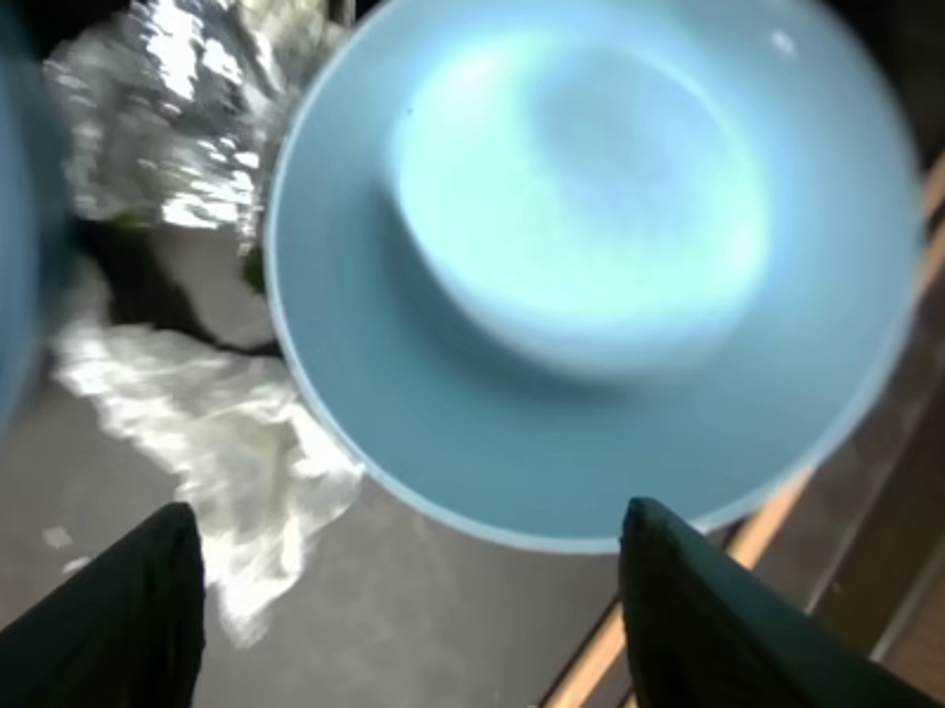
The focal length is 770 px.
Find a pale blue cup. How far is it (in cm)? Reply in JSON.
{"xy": [576, 346], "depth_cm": 17.8}
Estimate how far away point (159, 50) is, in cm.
19.1
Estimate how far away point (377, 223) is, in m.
0.17
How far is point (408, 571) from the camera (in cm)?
22.1
